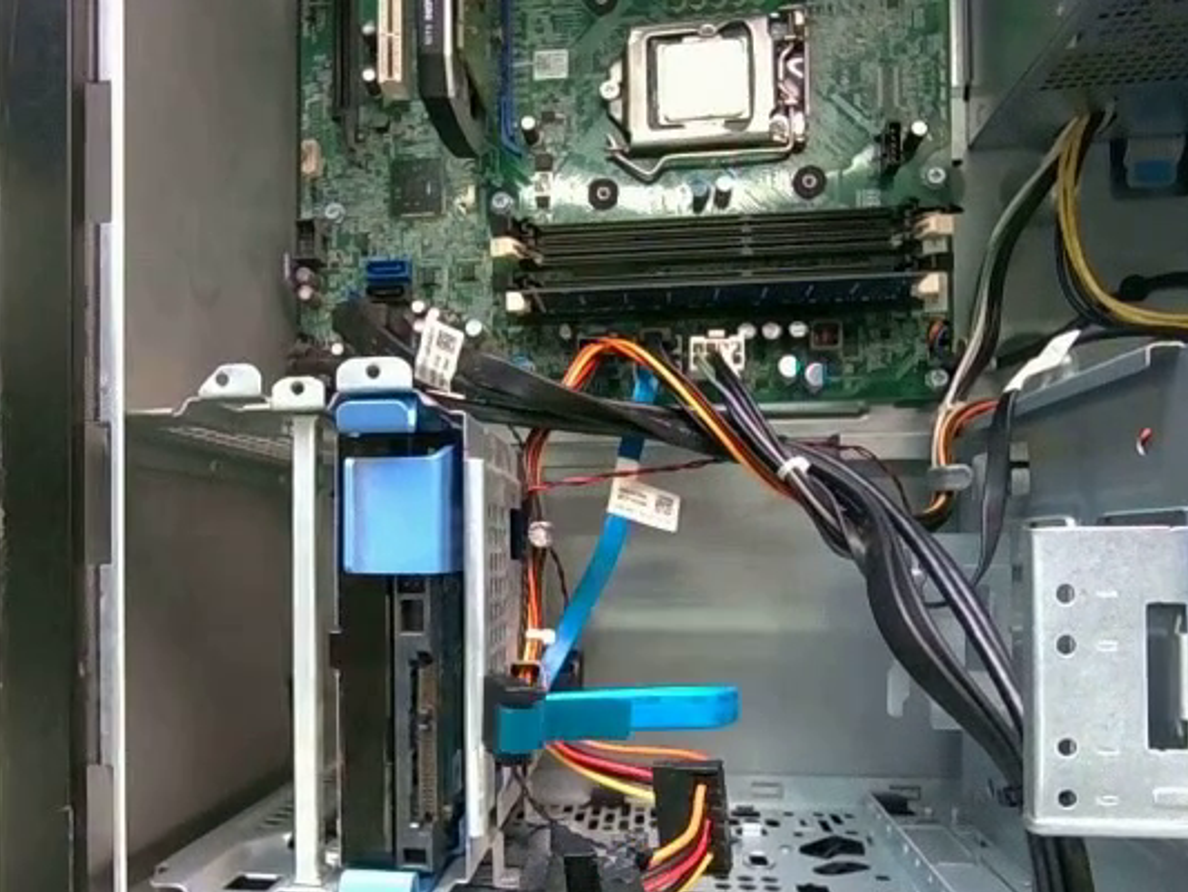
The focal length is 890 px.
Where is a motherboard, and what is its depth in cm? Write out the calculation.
Location: (685, 177)
Edge pixels: (302, 201), (955, 201)
Size in pixels = 955 - 302 = 653 px
Real size ≈ 24.3 cm
Depth = focal length * real size / size in pixels = 890 * 24.3 / 653 = 33.1 cm
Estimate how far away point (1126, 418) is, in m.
0.201
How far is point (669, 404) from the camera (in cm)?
29.3
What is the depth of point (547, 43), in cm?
33.3
